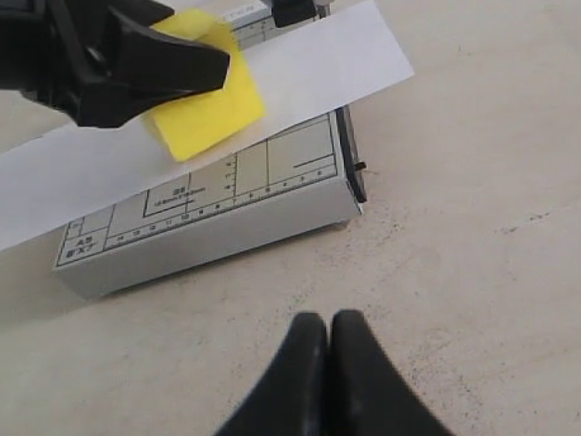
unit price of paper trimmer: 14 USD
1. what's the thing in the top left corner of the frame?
a black robot gripper
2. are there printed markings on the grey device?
Yes, it has printed lines and numbers on its top.
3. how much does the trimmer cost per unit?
14 USD
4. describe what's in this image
A black gripper holds a yellow block over a white sheet of paper lying across a grey paper trimmer on a beige surface.
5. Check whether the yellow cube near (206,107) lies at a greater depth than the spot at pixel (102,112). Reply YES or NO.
YES
